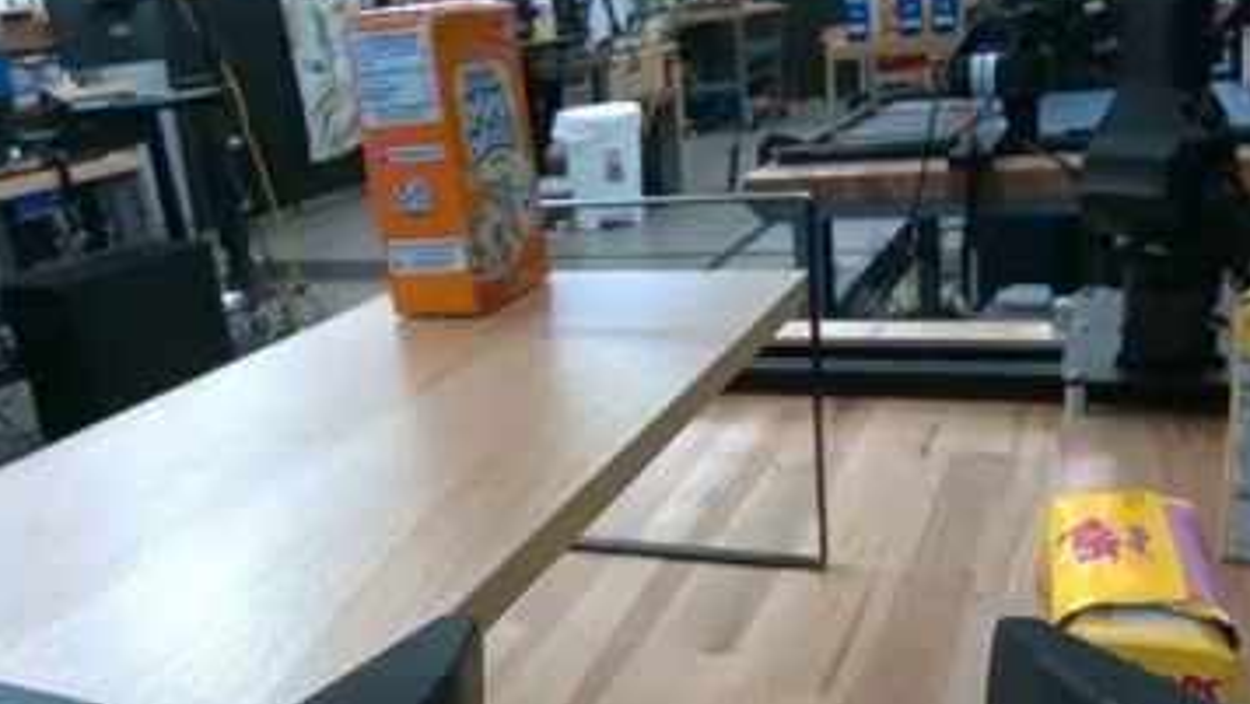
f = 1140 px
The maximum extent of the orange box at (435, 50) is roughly 4.7 in.
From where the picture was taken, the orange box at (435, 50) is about 17.1 in away.
